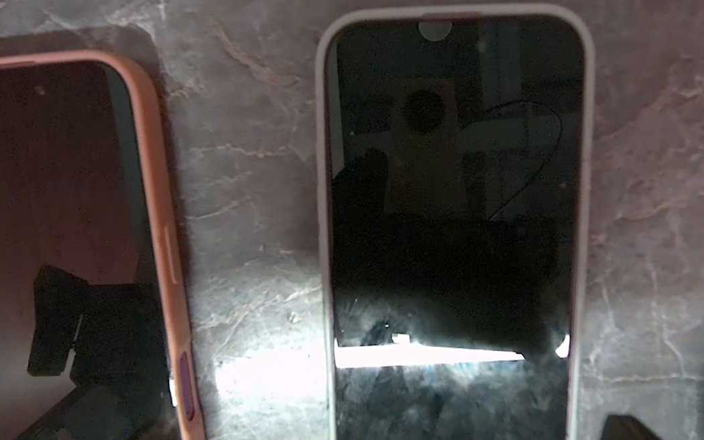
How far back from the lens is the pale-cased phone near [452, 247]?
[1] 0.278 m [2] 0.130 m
[2] 0.130 m
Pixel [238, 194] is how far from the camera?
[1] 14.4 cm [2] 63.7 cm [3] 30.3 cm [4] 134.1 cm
[1] 14.4 cm
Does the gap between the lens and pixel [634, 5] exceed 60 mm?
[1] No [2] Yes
[2] Yes
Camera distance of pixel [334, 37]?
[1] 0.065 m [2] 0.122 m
[2] 0.122 m
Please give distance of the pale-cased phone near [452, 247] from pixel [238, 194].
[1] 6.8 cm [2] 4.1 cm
[1] 6.8 cm
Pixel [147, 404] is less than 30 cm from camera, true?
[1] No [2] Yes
[2] Yes
